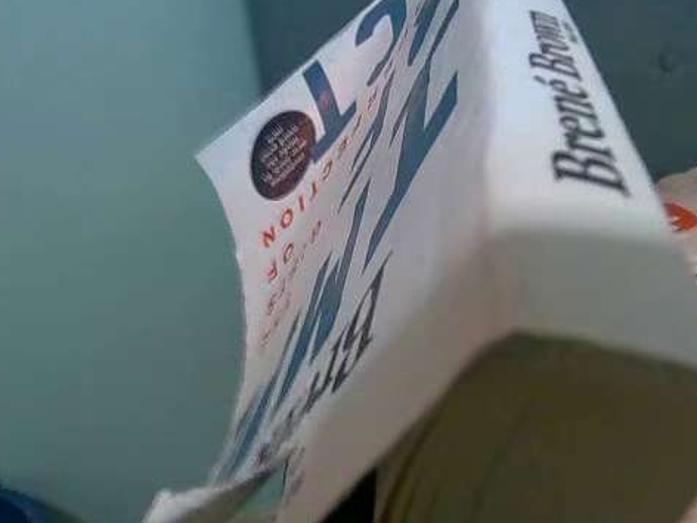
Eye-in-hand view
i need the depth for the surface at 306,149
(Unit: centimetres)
17.9 centimetres
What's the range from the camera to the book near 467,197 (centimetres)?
5.8 centimetres
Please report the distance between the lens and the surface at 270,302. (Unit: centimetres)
17.3 centimetres
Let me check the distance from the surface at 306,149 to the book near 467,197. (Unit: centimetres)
12.6 centimetres
